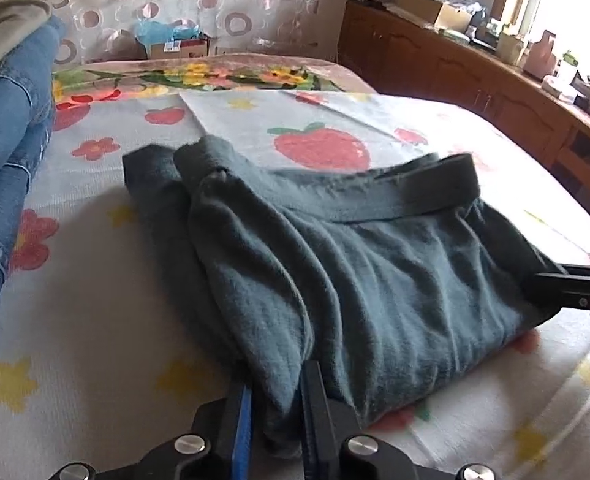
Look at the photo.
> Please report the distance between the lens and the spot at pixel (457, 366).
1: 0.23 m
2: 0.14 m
2: 0.14 m
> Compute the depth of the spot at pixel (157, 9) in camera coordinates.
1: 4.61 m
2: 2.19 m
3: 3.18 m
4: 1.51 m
4: 1.51 m
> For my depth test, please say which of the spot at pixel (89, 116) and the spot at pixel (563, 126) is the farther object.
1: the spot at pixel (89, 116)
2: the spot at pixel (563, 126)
2: the spot at pixel (563, 126)
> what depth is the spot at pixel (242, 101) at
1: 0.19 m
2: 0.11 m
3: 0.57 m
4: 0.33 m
4: 0.33 m
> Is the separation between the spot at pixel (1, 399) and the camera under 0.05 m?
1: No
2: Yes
1: No
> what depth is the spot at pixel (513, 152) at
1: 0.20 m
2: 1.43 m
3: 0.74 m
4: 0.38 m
4: 0.38 m
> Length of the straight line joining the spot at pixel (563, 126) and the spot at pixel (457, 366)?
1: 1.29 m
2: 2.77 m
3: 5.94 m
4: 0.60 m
1: 1.29 m
